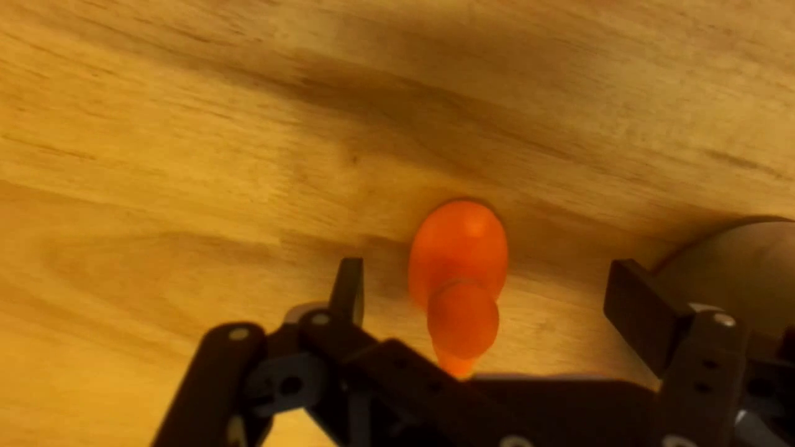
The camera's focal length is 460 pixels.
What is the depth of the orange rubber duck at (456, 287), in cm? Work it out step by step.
Physical span ≈ 3.3 cm
Edges: (409, 279), (498, 295)
Span in the image = √((498 − 409)² + (295 − 279)²) = 90 px
Distance from the camera = focal length × physical span / span in the image = 460 × 3.3 / 90 = 16.9 cm
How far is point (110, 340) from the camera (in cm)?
20.0
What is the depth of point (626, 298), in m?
0.147
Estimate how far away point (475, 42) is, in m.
0.147
